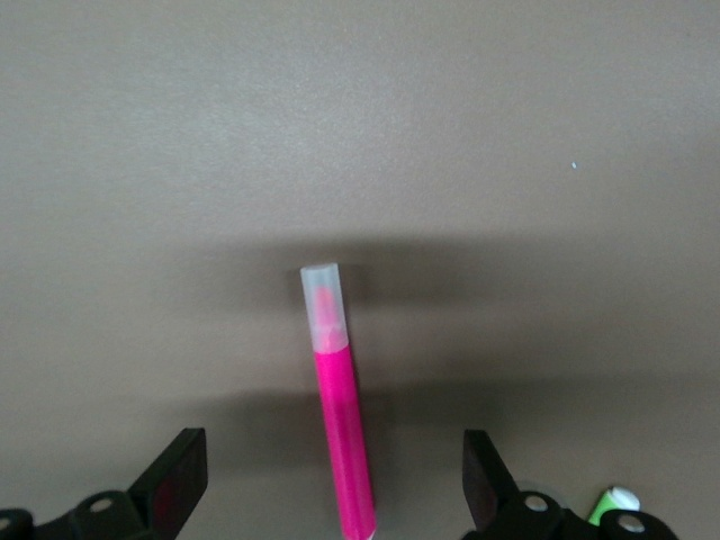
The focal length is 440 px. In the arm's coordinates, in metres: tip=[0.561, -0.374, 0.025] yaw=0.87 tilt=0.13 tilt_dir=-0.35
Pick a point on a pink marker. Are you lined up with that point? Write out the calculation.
Pink marker: pixel (338, 395)
Spot straight below the gripper: (337, 404)
Error right in the picture ~ 0.000 m
Error up in the picture ~ 0.004 m
Picture right, in the arm's axes = (cos(yaw), sin(yaw)) = (cos(0.87), sin(0.87)) = (0.645, 0.764)
Picture up, in the arm's axes = (-sin(yaw), cos(yaw)) = (-0.764, 0.645)
Move = error right * picture right + error up * picture up = 0.000 * (0.645, 0.764) + 0.004 * (-0.764, 0.645) = (-0.003, 0.003) m
New position = tip + move = (0.561, -0.374) + (-0.003, 0.003) = (0.558, -0.371) m
Distance to move = sqrt((-0.003)**2 + 0.003**2) = 0.004 m
Lined up (within 0.02 m)? 0.004 < 0.02, so yes
